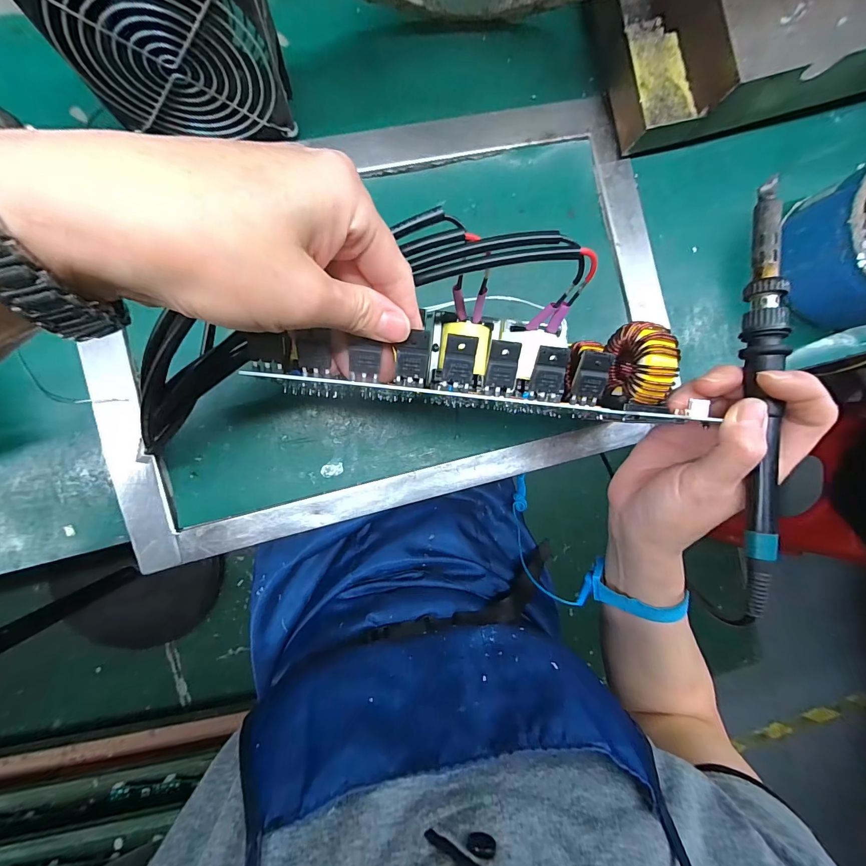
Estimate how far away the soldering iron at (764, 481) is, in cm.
20.5
